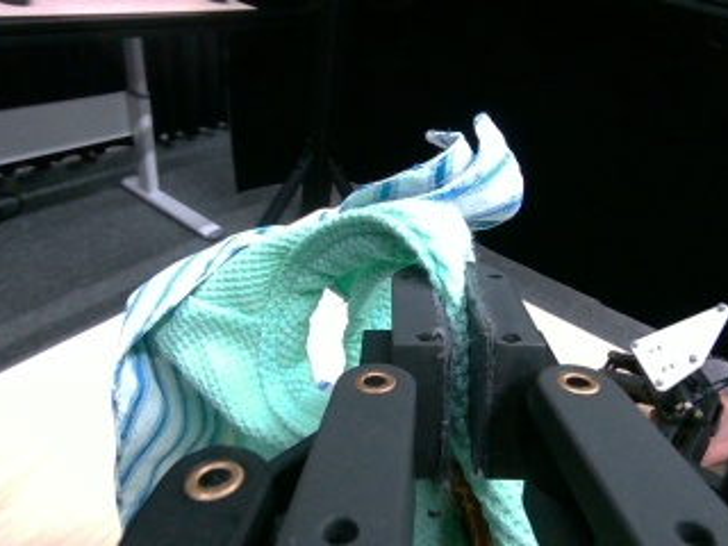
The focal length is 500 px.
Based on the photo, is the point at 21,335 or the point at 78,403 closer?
the point at 78,403

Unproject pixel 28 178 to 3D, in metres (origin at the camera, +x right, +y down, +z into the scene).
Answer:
(-1.242, -0.352, 1.927)

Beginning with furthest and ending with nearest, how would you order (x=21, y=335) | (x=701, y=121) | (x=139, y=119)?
(x=139, y=119), (x=21, y=335), (x=701, y=121)

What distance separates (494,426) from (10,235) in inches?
77.16

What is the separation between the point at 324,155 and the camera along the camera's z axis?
5.783ft

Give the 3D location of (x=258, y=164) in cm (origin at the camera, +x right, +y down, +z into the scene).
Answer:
(-38.5, -39.9, 185.6)

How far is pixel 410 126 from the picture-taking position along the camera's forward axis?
1467 mm

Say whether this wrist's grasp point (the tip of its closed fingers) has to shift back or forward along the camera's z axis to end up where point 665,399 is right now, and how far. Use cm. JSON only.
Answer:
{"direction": "forward", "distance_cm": 29.2}

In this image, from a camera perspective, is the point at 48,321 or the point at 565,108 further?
the point at 48,321

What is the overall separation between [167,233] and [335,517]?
188.2cm

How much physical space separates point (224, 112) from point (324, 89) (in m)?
1.158

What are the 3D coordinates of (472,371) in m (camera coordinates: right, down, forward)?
(0.019, 0.018, 0.087)

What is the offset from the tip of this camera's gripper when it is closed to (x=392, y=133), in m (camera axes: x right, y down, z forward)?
(0.072, -0.440, 1.411)

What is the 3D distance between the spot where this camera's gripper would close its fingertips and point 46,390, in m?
0.448

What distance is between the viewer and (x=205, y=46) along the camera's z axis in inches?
91.37

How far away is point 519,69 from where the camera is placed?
1.197 metres

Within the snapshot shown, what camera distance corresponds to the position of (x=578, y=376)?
70mm

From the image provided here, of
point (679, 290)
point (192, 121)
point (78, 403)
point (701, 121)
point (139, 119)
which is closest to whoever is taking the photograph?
point (78, 403)

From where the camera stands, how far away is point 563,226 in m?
1.270

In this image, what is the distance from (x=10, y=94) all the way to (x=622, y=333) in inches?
81.09

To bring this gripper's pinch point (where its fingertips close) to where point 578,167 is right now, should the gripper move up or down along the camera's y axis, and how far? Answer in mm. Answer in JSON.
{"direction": "up", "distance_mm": 271}

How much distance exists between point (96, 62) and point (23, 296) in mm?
832

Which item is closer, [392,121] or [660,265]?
[660,265]

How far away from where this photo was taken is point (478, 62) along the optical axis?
1259 mm

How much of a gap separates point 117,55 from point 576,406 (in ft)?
6.833

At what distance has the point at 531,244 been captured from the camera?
134.8 cm

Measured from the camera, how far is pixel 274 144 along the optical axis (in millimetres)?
1839
